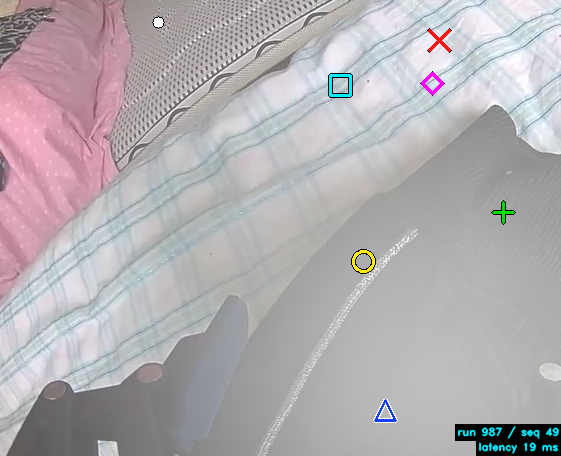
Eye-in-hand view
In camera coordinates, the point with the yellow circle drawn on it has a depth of 11.1 cm.
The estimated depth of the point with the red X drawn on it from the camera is 13.7 cm.
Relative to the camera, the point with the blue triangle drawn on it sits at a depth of 10.0 cm.
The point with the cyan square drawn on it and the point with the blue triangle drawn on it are 13.5 cm apart.
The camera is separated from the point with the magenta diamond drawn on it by 13.4 cm.
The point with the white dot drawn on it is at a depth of 81.5 cm.
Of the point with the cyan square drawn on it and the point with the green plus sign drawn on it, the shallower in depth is the point with the green plus sign drawn on it.
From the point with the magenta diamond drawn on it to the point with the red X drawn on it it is 2.7 cm.
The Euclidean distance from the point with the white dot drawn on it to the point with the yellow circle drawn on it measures 97.3 cm.
